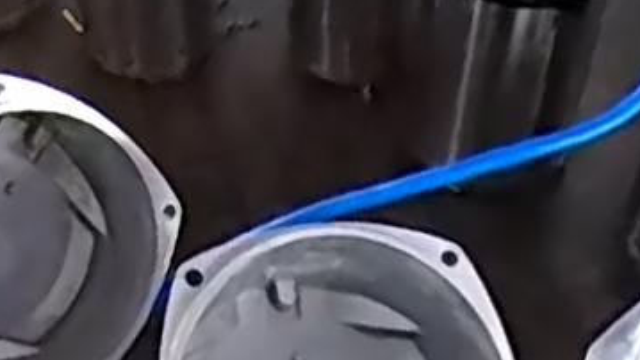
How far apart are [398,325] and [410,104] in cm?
37.2

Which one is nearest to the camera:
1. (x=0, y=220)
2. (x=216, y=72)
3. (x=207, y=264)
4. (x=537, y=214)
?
(x=207, y=264)

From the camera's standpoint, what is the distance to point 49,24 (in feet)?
3.19

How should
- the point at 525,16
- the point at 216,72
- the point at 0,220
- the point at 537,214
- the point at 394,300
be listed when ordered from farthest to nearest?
the point at 216,72 → the point at 537,214 → the point at 525,16 → the point at 0,220 → the point at 394,300

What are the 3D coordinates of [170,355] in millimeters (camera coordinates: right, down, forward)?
(-53, 62, 398)

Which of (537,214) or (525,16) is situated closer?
(525,16)

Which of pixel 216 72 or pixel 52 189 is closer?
pixel 52 189

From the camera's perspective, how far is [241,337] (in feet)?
1.54

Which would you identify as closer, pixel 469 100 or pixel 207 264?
pixel 207 264

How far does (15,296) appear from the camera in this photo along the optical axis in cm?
54.4

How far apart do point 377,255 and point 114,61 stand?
51.1 cm

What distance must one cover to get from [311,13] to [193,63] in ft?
0.38

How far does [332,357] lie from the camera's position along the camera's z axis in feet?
1.59

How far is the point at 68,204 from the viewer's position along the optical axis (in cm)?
55.4

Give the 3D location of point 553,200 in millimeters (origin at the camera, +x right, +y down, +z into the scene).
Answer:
(169, 14, 839)

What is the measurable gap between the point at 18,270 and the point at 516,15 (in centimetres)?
38.5

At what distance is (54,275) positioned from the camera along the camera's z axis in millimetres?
557

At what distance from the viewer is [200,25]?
0.92 meters

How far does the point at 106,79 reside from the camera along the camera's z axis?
2.939 feet

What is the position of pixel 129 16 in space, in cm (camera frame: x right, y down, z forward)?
(-15.3, -13.1, 88.0)

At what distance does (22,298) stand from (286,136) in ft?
1.12

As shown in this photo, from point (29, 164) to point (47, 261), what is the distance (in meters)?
0.05

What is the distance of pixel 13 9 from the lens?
3.160ft
